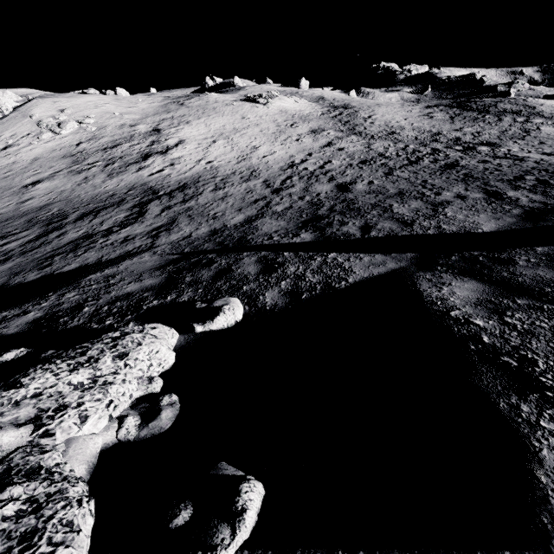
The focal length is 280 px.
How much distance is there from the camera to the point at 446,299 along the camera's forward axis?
3.59 meters

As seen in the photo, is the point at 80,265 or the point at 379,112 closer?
the point at 80,265

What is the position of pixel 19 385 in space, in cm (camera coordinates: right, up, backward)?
(-219, -92, -236)

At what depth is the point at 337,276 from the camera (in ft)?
17.1

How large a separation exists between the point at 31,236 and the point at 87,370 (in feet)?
40.5

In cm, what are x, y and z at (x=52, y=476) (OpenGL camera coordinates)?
(-134, -119, -165)

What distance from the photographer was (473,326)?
2.87 meters

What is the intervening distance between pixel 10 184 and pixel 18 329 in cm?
1961

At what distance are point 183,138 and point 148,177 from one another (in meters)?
9.61

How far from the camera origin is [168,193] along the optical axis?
14578 millimetres

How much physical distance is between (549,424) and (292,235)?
660 cm

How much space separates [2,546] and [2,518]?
151mm

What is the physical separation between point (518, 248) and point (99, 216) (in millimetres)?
14756

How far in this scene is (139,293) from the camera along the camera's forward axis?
215 inches

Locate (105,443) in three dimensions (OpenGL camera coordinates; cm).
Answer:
(-132, -128, -213)

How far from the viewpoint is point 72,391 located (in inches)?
93.5

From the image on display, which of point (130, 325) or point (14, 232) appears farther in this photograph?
point (14, 232)

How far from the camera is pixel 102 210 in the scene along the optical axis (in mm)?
13211

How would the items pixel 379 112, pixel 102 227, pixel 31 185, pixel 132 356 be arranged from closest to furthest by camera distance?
pixel 132 356
pixel 102 227
pixel 31 185
pixel 379 112

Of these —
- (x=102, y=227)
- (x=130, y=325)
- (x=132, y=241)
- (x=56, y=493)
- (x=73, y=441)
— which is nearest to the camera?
(x=56, y=493)

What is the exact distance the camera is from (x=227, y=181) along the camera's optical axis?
1547 cm

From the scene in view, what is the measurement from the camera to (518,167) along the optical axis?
12094 millimetres

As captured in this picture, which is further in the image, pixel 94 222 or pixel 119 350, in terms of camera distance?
pixel 94 222
